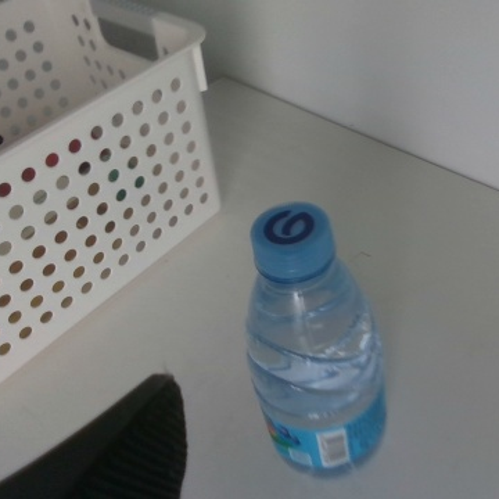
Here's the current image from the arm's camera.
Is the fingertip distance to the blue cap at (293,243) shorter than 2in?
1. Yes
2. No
2

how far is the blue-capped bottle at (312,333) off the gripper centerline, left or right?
Left by 1.7cm.

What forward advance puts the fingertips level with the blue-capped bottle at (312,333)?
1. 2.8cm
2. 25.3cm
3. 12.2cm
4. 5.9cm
3

